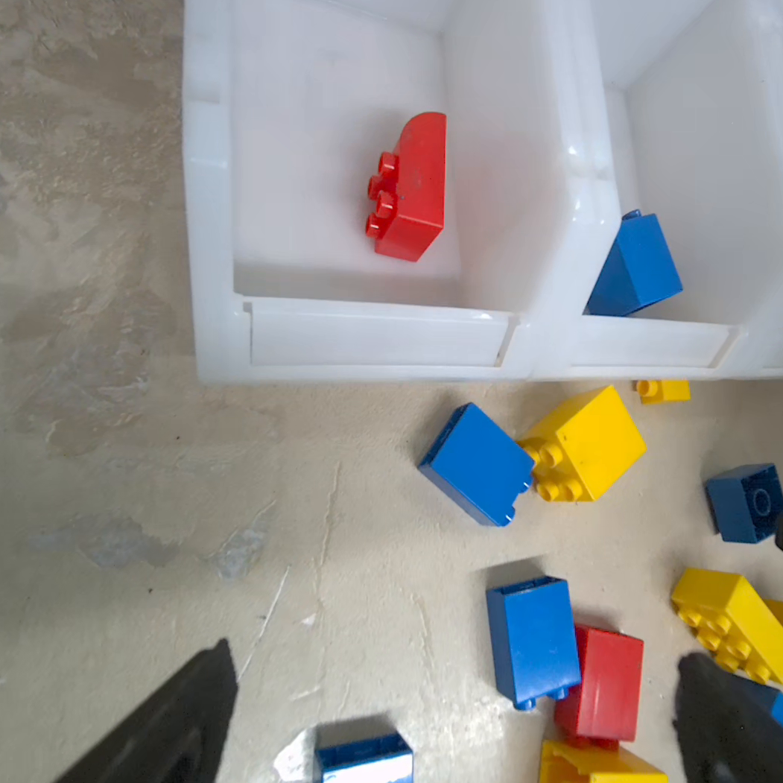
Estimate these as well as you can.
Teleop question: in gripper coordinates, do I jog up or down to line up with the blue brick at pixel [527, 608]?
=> down
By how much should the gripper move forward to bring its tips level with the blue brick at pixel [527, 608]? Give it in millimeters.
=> roughly 84 millimeters
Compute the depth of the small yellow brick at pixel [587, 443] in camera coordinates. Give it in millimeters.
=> roughly 210 millimeters
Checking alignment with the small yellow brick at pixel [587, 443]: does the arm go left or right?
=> right
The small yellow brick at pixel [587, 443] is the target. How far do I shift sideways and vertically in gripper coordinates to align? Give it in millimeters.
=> right 57 millimeters and down 22 millimeters
